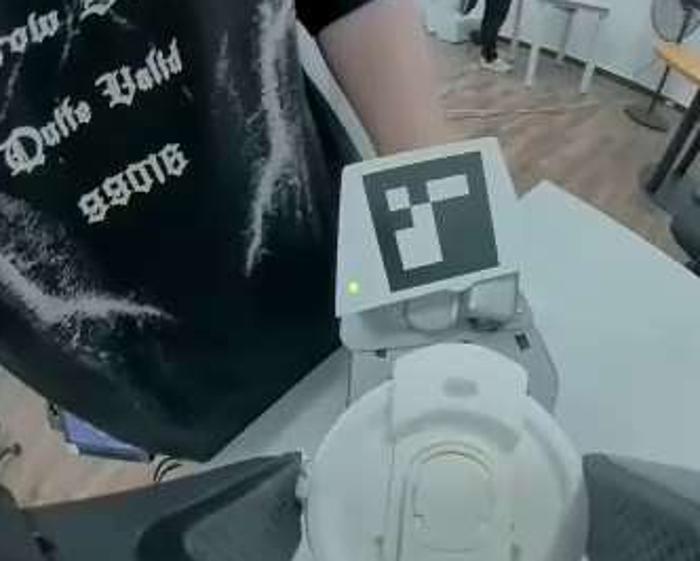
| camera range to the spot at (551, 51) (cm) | 255.8 |
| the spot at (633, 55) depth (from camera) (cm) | 182.5 |
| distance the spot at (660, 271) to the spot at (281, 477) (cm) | 45.0 |
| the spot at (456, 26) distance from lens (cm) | 299.9 |
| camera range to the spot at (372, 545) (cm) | 6.5 |
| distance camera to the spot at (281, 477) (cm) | 7.7 |
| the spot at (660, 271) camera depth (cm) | 27.5 |
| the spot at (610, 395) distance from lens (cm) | 22.0 |
